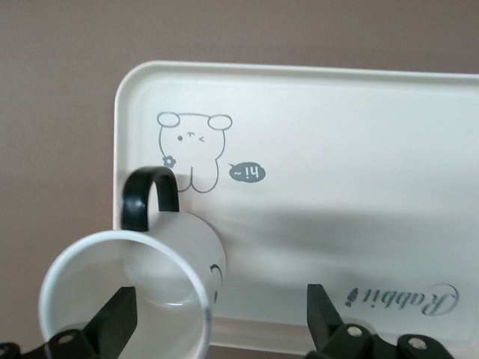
Should the hand be moved left or right to match up with the black handle at (137, 187)? Reply in plain English.
Left.
how far to the white cup at (144, 263) from the fingertips
No need to be exact. Reply in plain English.
Close to 10 cm.
